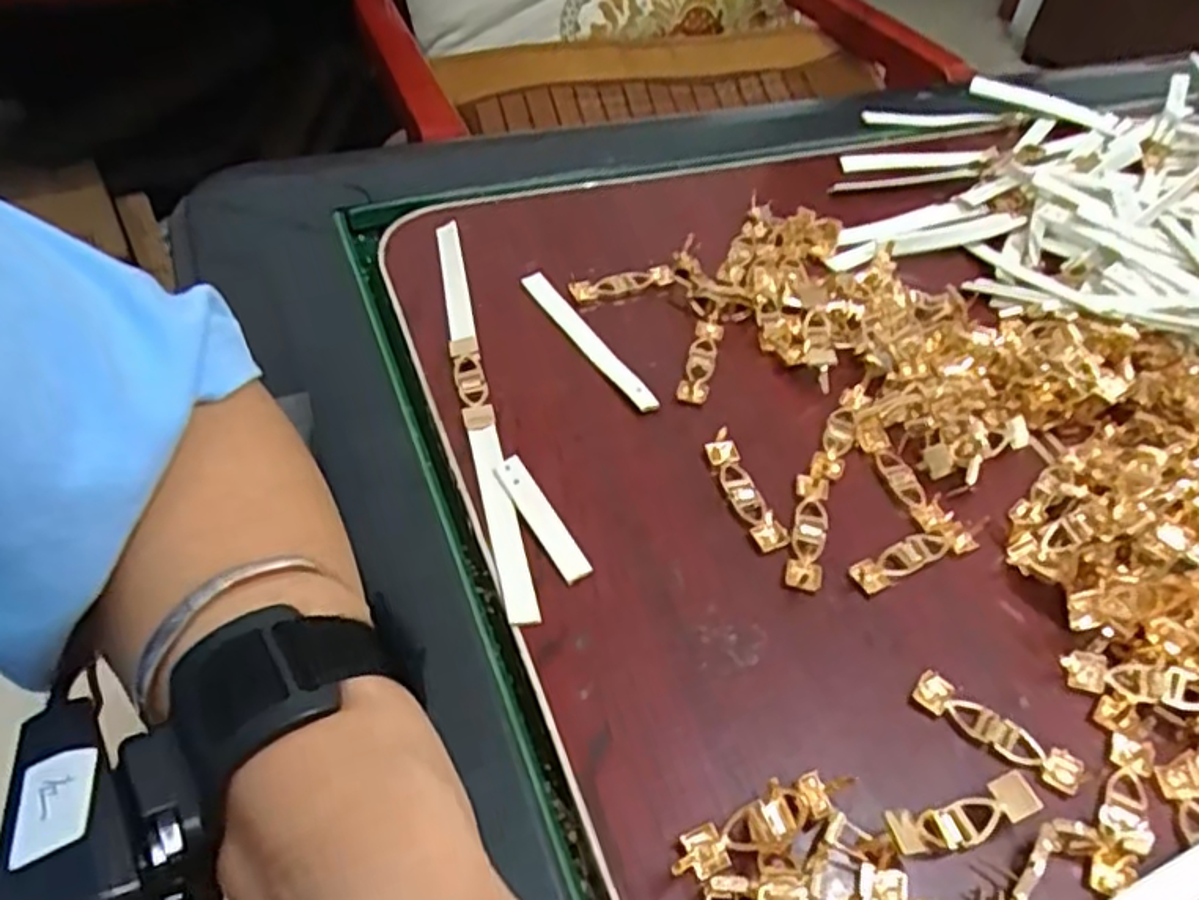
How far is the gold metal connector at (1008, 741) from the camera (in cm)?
26.8
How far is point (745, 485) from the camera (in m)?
0.321
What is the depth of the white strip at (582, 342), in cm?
37.5
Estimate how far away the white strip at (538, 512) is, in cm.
30.9
